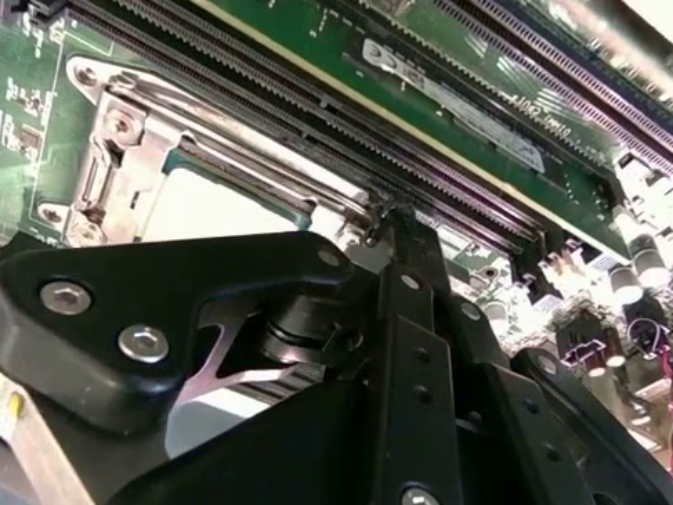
Give me the range from the camera to point (60,224). Roughly is fine.
Answer: 18 centimetres.
Which one is less deep in the scene, point (28,392) or point (102,107)?
Answer: The closer one is point (28,392).
How far back from the lens is point (632,289)? Roughly is fine.
Answer: 16 centimetres.
For point (138,213) and point (303,400), whose distance to the camera is larger?
Answer: Point (138,213) is further.
If I'm looking through this camera, how far away is point (661,140)? Roughly is fine.
Answer: The camera is 12 centimetres from point (661,140).
